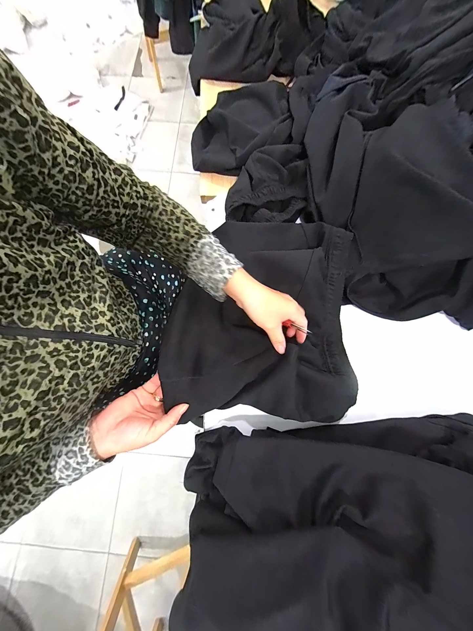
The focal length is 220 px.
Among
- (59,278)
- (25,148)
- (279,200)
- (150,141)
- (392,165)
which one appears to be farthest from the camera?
(150,141)

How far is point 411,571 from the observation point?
0.217m

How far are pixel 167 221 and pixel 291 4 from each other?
1.949ft

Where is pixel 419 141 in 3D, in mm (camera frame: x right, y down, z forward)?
(274, -260, 328)

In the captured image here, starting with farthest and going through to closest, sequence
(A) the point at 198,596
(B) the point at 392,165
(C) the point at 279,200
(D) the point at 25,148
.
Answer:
(C) the point at 279,200, (B) the point at 392,165, (A) the point at 198,596, (D) the point at 25,148

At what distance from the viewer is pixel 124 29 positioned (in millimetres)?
1571

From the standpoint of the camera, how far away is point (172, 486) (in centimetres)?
99.1

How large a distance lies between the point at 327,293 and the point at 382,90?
1.556 feet

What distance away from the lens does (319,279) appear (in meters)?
0.369

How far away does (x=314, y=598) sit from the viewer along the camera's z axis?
0.699ft

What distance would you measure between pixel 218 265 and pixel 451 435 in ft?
1.365

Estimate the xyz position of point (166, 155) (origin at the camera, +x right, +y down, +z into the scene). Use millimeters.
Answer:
(-449, -1028, 1409)

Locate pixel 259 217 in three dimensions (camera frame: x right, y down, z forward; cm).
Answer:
(4.3, -18.0, 40.4)

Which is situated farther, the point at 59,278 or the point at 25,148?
the point at 59,278

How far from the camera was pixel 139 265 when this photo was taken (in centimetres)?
48.8

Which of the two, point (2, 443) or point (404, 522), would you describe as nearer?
point (2, 443)

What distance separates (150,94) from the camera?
1.482 metres

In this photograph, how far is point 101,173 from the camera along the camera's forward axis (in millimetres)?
240

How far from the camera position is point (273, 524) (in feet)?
0.852

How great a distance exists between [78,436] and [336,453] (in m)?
0.339

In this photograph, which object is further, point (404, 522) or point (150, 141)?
point (150, 141)

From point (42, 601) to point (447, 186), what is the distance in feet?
6.152

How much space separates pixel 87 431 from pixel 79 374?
93 mm
